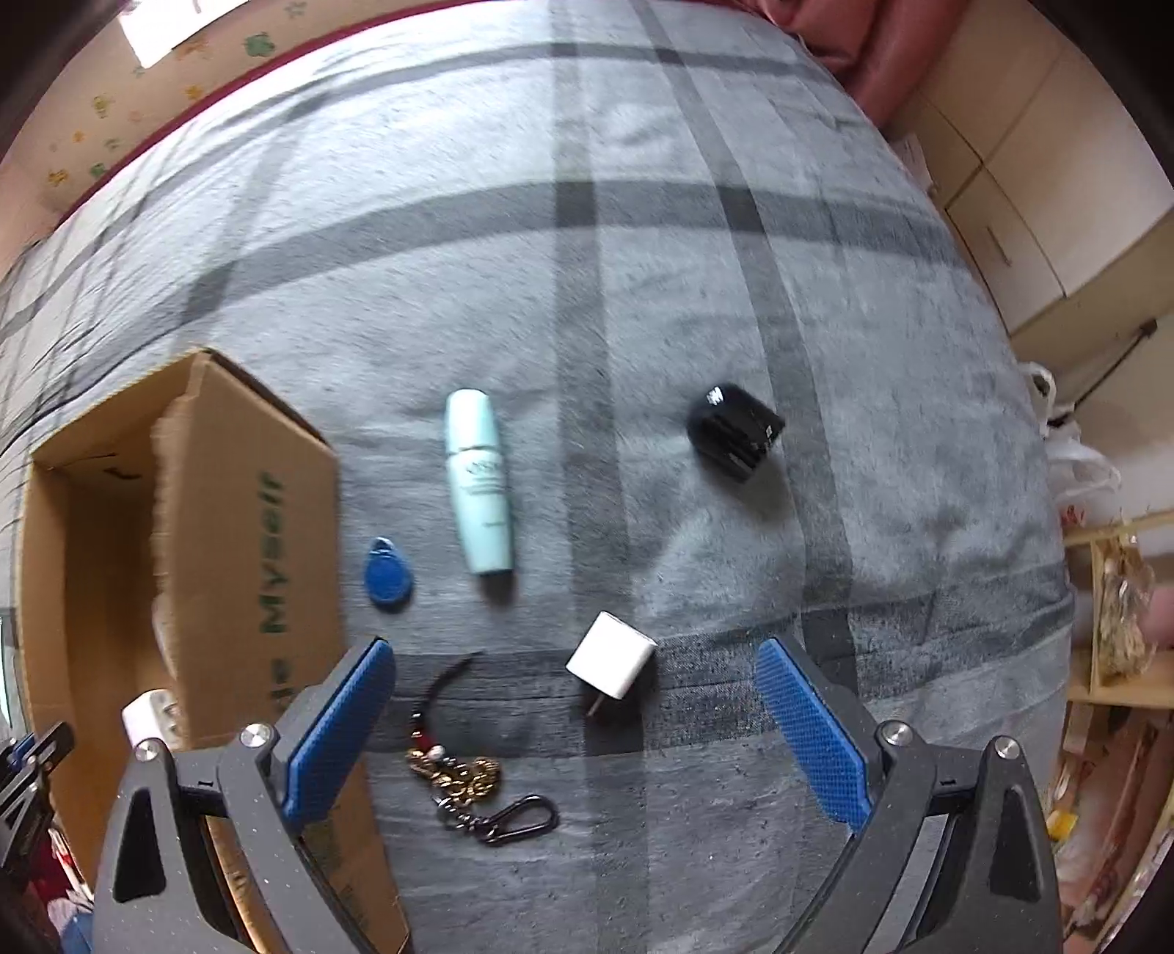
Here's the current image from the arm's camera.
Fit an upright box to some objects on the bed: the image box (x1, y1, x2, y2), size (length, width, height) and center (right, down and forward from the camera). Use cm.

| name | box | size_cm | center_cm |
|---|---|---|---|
| black plastic object | [687, 383, 784, 482] | [3.9, 3.2, 2.8] | [6.6, -2.2, 20.5] |
| light blue bottle | [445, 389, 513, 575] | [8.6, 2.5, 1.7] | [-5.0, 0.1, 20.5] |

